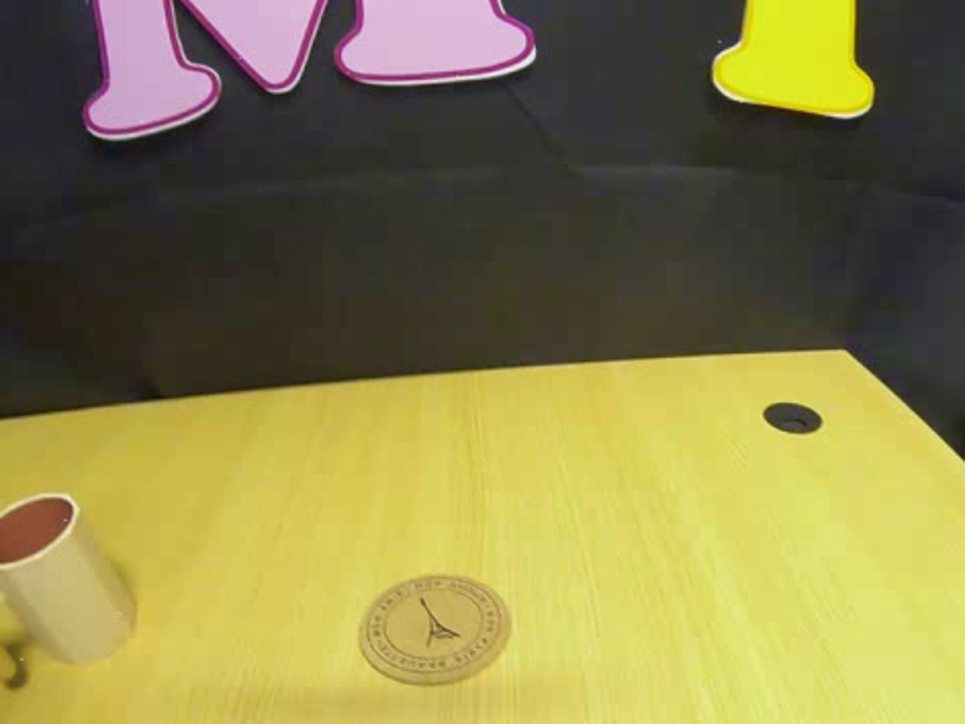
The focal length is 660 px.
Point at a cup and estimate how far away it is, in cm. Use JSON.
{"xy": [56, 581], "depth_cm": 32.5}
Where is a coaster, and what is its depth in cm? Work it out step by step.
Pixel: (438, 618)
Opposite edges: (360, 629), (508, 629)
Size in the image = 508 - 360 = 148 px
Real size ~ 8.3 cm
Depth = focal length * real size / size in the image = 660 * 8.3 / 148 = 37.0 cm
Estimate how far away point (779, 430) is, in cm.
47.0
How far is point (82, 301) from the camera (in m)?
0.58
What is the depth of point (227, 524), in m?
0.47
